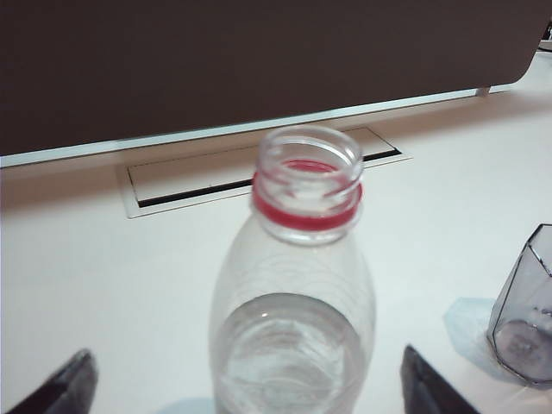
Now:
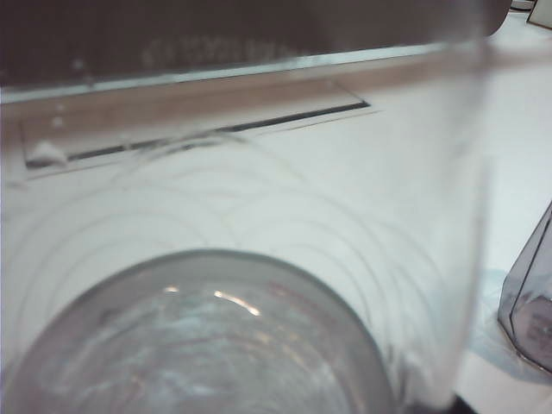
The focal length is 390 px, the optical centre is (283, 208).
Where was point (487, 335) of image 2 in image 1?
[478, 347]
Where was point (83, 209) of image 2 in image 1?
[183, 239]
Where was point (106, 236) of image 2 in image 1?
[201, 261]
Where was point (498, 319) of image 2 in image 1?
[487, 336]
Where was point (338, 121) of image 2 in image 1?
[371, 167]
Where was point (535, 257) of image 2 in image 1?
[507, 293]
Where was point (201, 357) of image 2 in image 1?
[272, 350]
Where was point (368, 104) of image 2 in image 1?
[399, 152]
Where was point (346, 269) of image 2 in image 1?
[374, 293]
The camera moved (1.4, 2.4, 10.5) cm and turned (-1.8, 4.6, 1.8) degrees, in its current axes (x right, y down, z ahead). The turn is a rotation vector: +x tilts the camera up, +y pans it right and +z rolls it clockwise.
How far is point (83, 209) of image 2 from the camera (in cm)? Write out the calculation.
Match in image 1: (183, 239)
Lens distortion: small
With the camera's turn undone = (183, 239) rotated by (1.8, -4.6, -1.8) degrees = (150, 231)
Disparity in x = 150 - 83 = 67 px
Pixels from centre = 150 - 283 = -133 px
Depth = (focal length * move right - pixels from centre * move ahead) / disparity = (390 * 1.4 - (-133) * 10.5) / 67 = (546 - (-1396.5)) / 67 = 1942.5 / 67 = 29.0 cm
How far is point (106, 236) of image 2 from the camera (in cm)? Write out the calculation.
Match in image 1: (201, 261)
Lens distortion: small
With the camera's turn undone = (201, 261) rotated by (1.8, -4.6, -1.8) degrees = (170, 253)
Disparity in x = 170 - 106 = 64 px
Pixels from centre = 170 - 283 = -113 px
Depth = (focal length * move right - pixels from centre * move ahead) / disparity = (390 * 1.4 - (-113) * 10.5) / 64 = (546 - (-1186.5)) / 64 = 1732.5 / 64 = 27.1 cm
